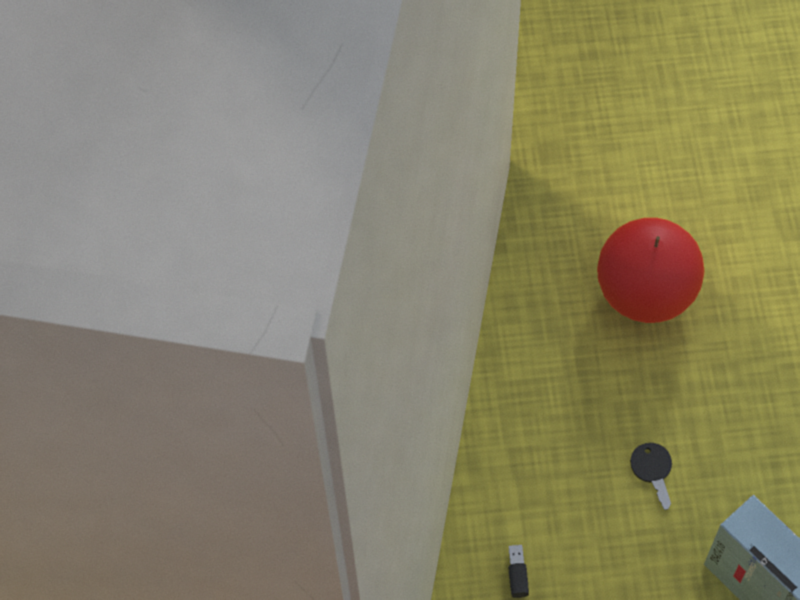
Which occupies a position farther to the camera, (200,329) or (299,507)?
(299,507)

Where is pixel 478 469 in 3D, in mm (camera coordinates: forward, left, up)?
(1061, -50, -107)

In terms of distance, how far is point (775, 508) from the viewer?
104.4 cm

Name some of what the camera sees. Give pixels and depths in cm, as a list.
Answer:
- key (653,468): 105.5 cm

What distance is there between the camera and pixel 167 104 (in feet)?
1.473

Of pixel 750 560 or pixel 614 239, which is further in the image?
pixel 614 239

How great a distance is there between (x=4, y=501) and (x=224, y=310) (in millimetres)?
169

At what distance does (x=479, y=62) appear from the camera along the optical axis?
76.5cm

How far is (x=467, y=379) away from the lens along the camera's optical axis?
105.2 cm

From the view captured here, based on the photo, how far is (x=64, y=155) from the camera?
1.450 feet

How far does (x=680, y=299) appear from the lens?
3.494ft

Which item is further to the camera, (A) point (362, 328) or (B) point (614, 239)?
(B) point (614, 239)

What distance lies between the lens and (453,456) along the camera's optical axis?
1029mm

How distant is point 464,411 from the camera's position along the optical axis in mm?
1073

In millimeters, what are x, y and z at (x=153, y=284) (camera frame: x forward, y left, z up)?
(423, 62, 4)

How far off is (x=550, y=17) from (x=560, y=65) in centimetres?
4.3

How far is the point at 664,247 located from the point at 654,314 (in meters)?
0.044

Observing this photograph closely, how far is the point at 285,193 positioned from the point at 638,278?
64.8 centimetres
